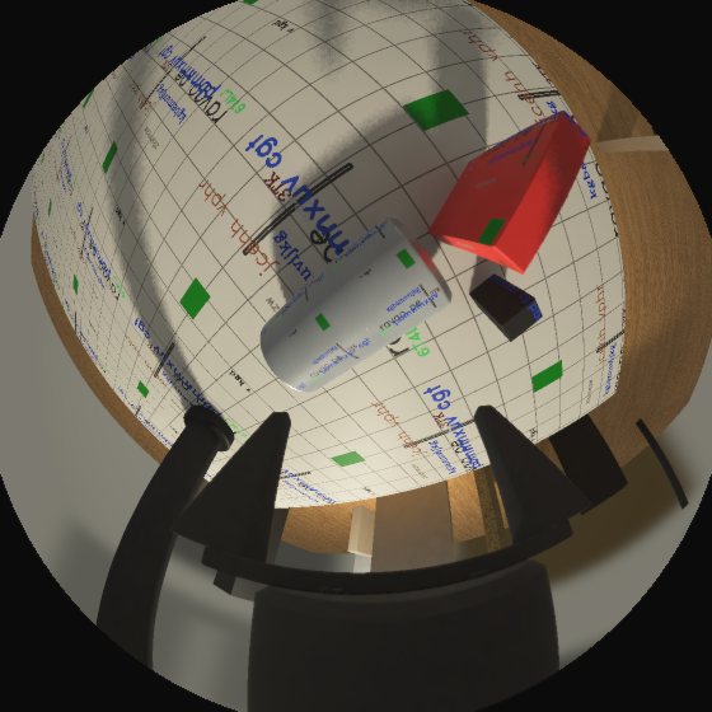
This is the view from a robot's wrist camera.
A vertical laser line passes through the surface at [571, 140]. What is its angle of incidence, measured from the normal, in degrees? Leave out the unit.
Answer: 0
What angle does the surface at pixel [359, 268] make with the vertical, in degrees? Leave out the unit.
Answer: 52
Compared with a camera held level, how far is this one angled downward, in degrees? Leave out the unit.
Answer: 58
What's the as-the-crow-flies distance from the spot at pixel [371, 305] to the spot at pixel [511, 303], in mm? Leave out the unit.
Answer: 88
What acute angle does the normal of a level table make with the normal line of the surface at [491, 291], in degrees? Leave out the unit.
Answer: 90
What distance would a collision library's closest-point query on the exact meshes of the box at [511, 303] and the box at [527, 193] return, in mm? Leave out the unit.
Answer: 45
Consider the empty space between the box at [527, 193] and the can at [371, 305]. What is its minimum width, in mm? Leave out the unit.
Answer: 14
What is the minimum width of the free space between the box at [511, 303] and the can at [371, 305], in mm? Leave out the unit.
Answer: 27
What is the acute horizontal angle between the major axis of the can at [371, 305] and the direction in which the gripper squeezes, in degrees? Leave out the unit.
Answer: 39
